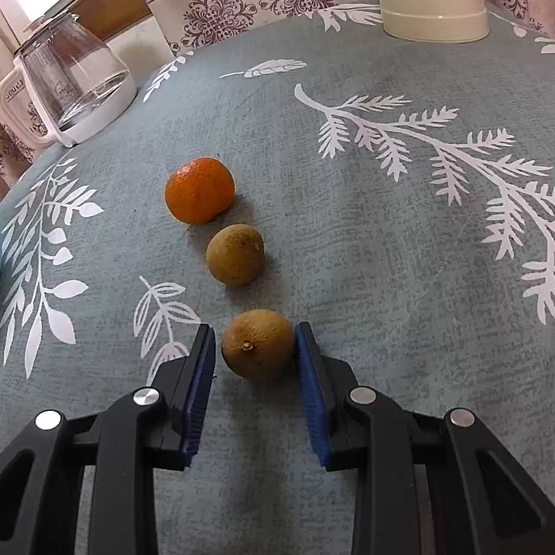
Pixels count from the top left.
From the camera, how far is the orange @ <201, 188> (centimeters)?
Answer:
Looks like 17.4 cm.
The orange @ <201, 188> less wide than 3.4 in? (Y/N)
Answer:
Y
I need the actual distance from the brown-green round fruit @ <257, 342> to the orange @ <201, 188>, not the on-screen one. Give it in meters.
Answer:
Best guess: 0.094 m.
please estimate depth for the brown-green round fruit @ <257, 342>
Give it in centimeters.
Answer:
Looks like 11.0 cm.
